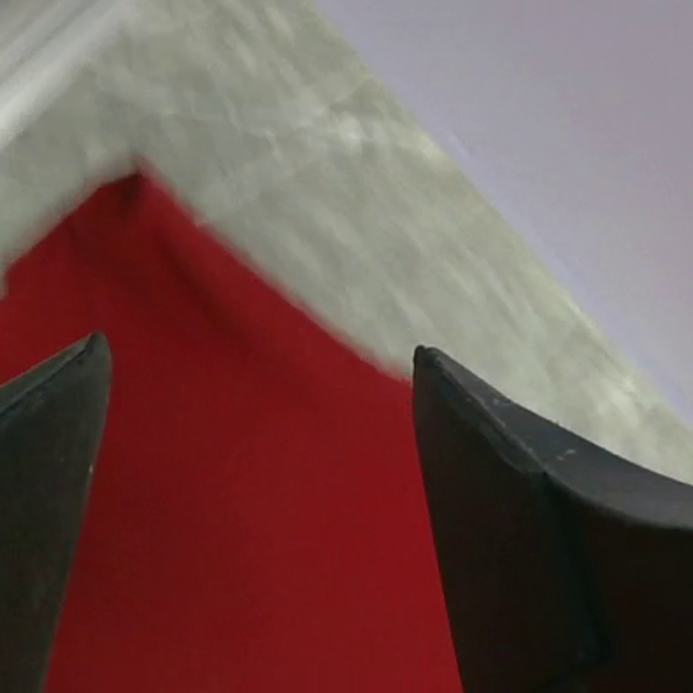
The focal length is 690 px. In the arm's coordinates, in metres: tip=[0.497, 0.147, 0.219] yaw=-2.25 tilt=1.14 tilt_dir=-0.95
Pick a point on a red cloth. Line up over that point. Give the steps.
Red cloth: at (257, 553)
Spot straight below the gripper: (60, 379)
Error right in the image ≈ 0.103 m
Error up in the image ≈ -0.085 m
Image right, in the arm's axes = (cos(yaw), sin(yaw)) = (cos(-2.25), sin(-2.25)) = (-0.628, -0.778)
Image up, in the arm's axes = (-sin(yaw), cos(yaw)) = (0.778, -0.628)
Move = error right × image right + error up × image up = 0.103 × (-0.628, -0.778) + (-0.085) × (0.778, -0.628) = (-0.131, -0.027) m
Goal = tip + move = (0.497, 0.147) + (-0.131, -0.027) = (0.366, 0.120) m
Length of the move = √((-0.131)² + (-0.027)²) = 0.134 m
Lined up before the move (within 0.02 m)? 0.134 ≥ 0.02, so no
